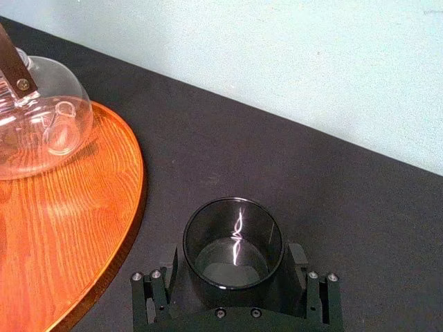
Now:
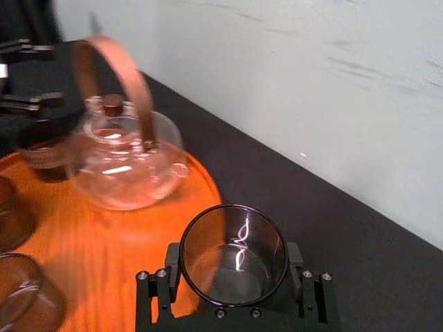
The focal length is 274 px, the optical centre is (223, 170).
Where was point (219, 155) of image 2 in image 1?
[138, 103]
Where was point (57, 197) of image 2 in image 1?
out of view
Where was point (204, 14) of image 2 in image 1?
out of view
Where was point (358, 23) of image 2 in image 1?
out of view
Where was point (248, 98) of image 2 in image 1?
[159, 33]
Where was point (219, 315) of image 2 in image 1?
on the gripper
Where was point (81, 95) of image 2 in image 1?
out of view
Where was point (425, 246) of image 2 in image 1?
[362, 152]
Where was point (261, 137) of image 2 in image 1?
[184, 78]
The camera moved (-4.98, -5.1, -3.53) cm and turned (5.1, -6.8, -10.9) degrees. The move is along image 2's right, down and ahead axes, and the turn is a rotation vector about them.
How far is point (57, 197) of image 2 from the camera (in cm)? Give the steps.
Match in image 1: out of view, so can't triangulate
Depth ≈ 34.6 cm
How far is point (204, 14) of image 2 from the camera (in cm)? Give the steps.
Match in image 1: out of view, so can't triangulate
Depth ≈ 41.4 cm
